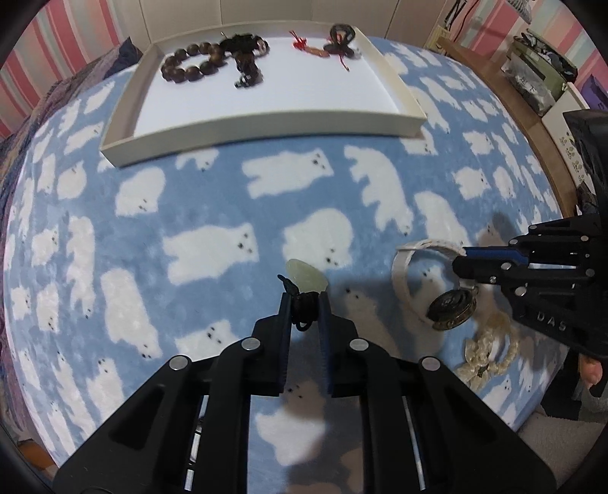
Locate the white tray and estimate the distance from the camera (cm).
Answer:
(266,125), 18.8 cm

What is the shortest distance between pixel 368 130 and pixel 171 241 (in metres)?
0.213

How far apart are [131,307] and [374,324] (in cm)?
19.7

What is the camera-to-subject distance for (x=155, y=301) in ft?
0.501

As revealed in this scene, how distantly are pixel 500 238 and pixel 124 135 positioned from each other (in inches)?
17.94

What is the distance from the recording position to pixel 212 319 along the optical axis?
15.6 centimetres

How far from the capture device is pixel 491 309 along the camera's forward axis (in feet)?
0.611

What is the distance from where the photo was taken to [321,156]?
208 mm

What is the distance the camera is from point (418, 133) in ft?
0.782

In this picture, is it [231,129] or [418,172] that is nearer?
[231,129]

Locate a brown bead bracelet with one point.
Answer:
(190, 63)

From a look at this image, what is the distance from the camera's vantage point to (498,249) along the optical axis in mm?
126

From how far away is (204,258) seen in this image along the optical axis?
0.168 m

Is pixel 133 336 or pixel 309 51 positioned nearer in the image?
pixel 133 336

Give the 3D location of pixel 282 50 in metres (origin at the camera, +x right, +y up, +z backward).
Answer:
(-0.030, 0.279, -0.256)

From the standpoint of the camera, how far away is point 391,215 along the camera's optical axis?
0.653ft

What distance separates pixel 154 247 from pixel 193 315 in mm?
66

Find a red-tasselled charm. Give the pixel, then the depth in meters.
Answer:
(327,49), 0.261 meters

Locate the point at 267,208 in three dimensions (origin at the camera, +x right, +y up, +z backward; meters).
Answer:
(-0.029, 0.027, -0.186)

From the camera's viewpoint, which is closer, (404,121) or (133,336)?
(133,336)
